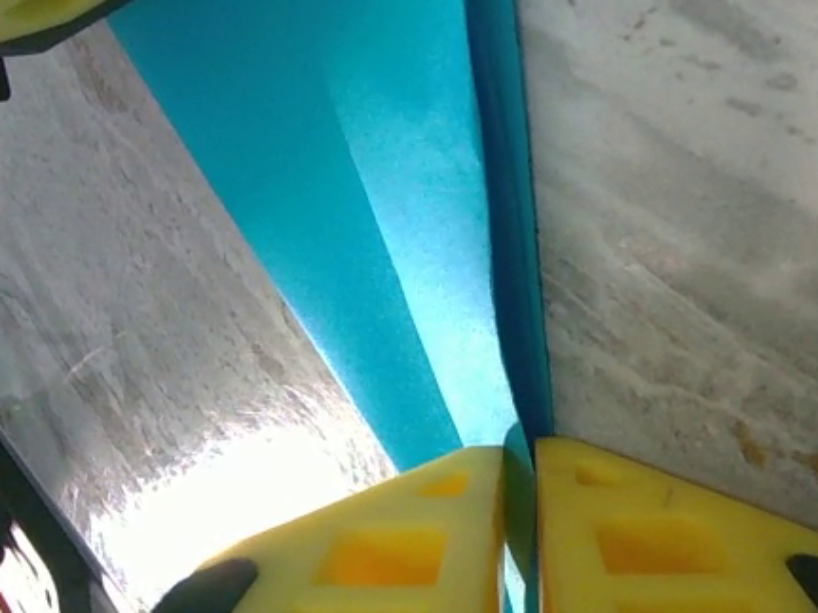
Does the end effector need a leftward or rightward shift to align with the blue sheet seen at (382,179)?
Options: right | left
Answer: left
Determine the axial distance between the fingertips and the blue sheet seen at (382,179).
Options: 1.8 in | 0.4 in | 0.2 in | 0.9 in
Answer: 0.9 in
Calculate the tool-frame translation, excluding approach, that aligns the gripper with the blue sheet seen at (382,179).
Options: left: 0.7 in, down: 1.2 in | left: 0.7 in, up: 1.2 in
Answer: left: 0.7 in, up: 1.2 in
